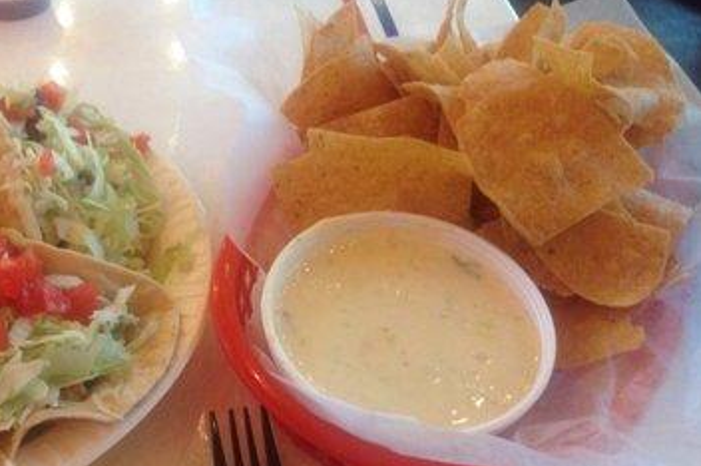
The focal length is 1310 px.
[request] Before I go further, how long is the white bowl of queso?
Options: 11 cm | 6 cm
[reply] 11 cm
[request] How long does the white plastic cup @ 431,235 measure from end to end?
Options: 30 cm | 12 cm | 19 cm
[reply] 12 cm
